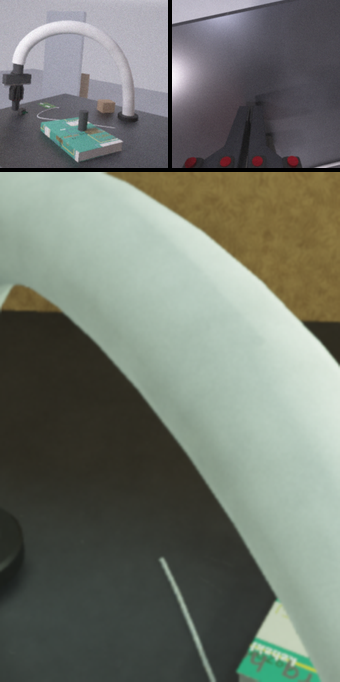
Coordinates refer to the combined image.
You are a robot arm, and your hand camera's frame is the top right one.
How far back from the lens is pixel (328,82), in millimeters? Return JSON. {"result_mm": 97}
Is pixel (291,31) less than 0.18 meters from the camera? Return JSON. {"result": true}
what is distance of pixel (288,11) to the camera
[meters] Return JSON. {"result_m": 0.082}
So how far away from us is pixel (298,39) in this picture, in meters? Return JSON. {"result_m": 0.087}
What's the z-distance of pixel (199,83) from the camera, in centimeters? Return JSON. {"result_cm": 10.7}
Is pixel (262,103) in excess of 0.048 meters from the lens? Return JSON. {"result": true}
